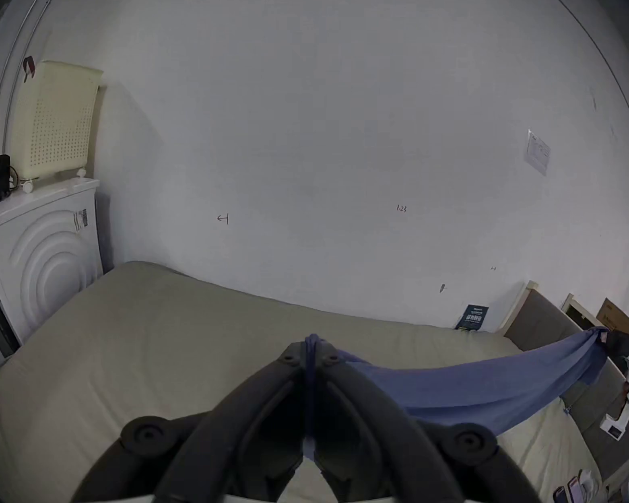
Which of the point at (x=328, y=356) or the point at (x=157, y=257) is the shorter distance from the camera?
the point at (x=328, y=356)
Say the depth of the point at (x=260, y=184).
0.773 meters
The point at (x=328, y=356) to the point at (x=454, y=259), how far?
0.992 meters
